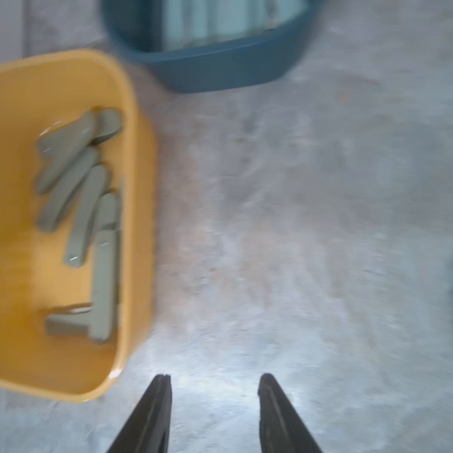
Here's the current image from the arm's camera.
Question: so is the yellow box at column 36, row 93 left of the tool tip or what
(Y/N)
Answer: Y.

Question: What is the forward (approach-axis) distance from the jaw tips to the yellow box? A rough figure will do.
Answer: 20 centimetres.

Question: What vertical correction in the tool frame aligns the tool tip with the yellow box? A rough figure will do.
Answer: 9 centimetres up.

